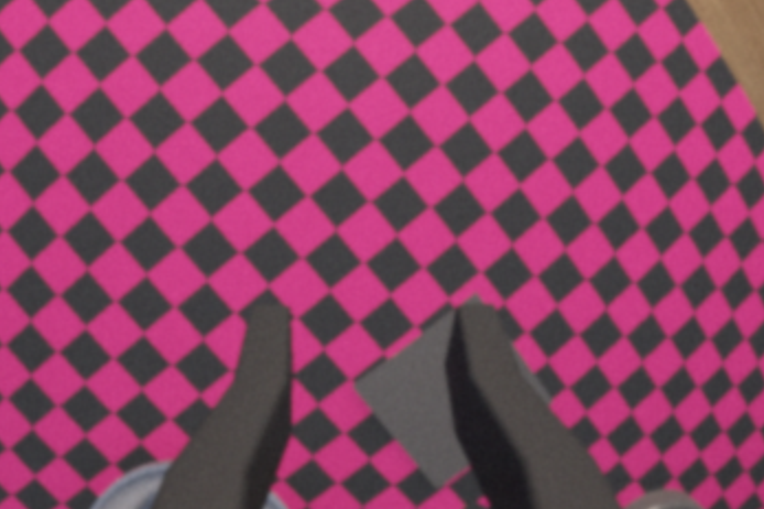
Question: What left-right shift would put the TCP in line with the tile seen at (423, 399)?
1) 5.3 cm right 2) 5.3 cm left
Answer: 1

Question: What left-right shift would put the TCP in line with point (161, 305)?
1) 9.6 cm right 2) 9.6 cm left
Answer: 2

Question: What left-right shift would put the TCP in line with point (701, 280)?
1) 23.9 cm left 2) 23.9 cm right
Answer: 2

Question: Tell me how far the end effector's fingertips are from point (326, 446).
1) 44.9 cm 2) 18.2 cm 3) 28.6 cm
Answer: 3

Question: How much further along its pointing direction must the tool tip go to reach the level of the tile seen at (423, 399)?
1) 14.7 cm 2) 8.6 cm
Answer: 1

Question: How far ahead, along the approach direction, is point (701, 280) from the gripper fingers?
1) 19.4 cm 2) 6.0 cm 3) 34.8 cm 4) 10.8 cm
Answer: 1

